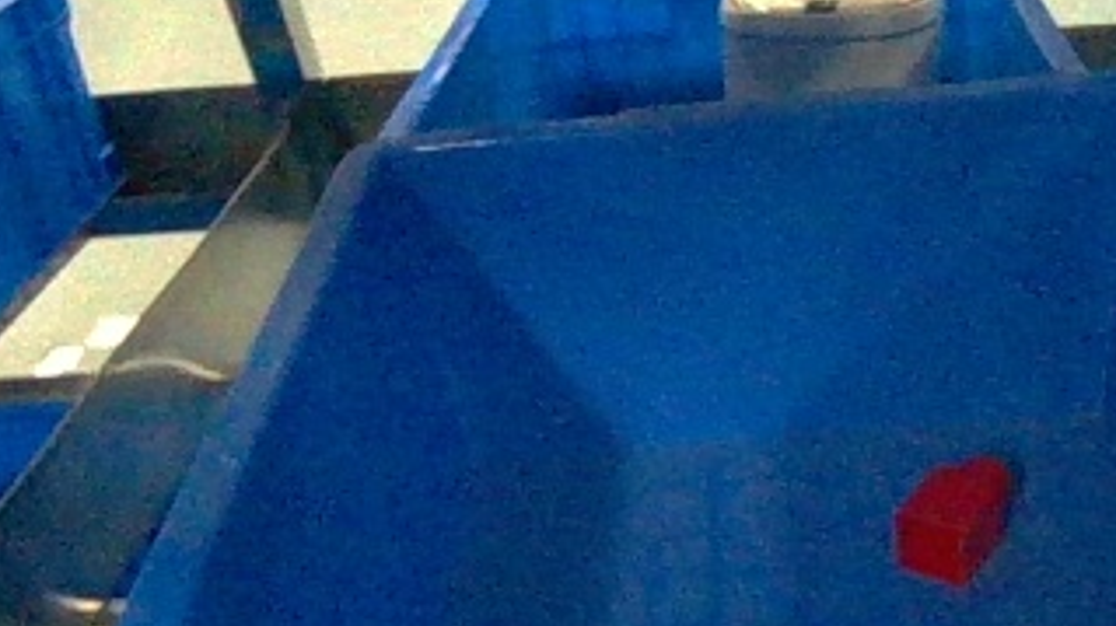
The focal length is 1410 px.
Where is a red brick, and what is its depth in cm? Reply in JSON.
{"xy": [953, 515], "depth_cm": 58.5}
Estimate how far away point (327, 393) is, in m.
0.490
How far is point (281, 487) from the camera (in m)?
0.439
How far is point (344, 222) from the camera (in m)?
0.547
